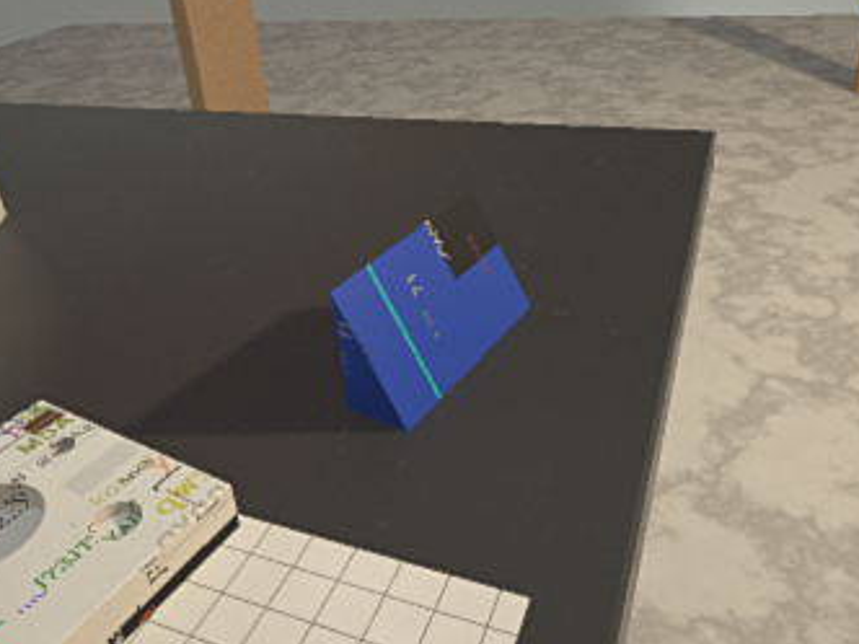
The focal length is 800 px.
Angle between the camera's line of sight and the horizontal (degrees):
32
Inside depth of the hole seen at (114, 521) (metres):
0.005
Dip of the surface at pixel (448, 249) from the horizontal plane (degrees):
61
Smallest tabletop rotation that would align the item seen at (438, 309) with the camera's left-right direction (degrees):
57
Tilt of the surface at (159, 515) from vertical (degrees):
90
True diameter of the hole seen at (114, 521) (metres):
0.015
